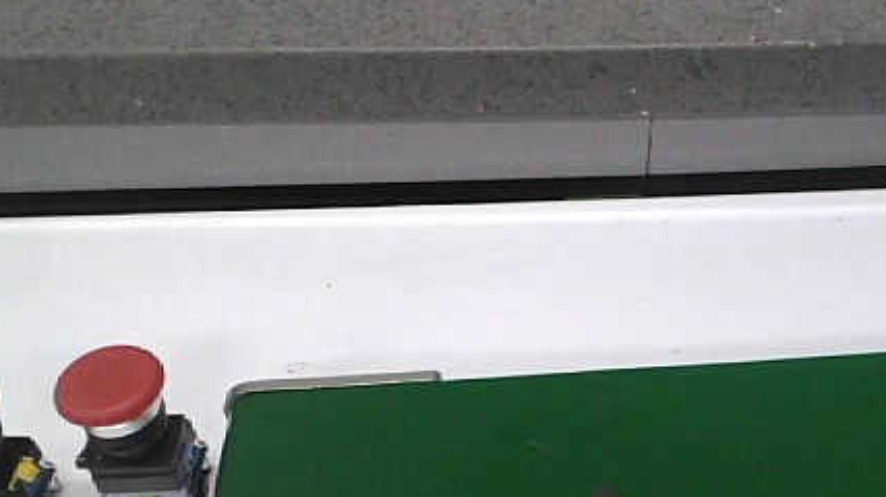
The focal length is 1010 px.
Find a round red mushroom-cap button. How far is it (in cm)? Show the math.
Location: (110, 384)
Endpoints: (56, 386), (162, 386)
Span in pixels = 162 - 56 = 106 px
Actual span ≈ 3.7 cm
Depth = focal length · actual span / span in pixels = 1010 · 3.7 / 106 = 35.3 cm
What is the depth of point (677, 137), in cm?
54.8
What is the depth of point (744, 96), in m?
0.523
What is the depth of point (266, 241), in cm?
53.7
